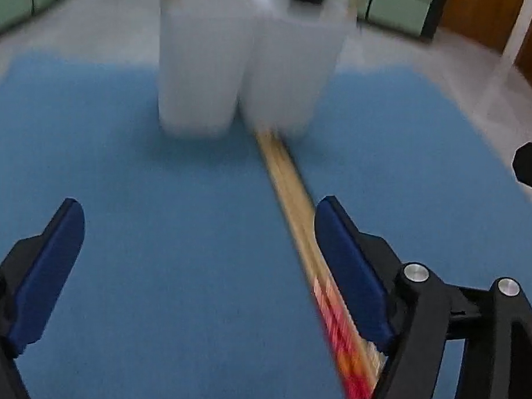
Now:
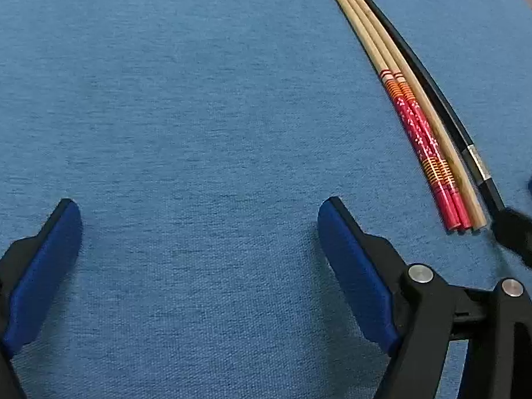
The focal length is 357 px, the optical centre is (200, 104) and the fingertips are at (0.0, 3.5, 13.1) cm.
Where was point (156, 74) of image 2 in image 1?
[122, 287]
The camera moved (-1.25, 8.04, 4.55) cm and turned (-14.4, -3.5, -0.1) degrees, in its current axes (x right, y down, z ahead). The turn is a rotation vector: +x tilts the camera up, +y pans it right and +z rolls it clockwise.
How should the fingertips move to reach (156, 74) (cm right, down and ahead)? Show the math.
Same point in image 1: (122, 287)
Lens distortion: too large to triangulate
Estimated depth ~ 16.2 cm
Right of the camera = (x - centre x) * depth / focal length = (156 - 200) * 16.2 / 357 = -2.0 cm
Down from the camera = (y - centre y) * depth / focal length = (74 - 104) * 16.2 / 357 = -1.4 cm
From the fingertips = (right, down, depth) - fingertips = (-2.0, -1.4, 16.2) - (0.0, 3.5, 13.1) = (-2.0, -4.9, 3.1) cm
Would closing now pinch that exact spot? no
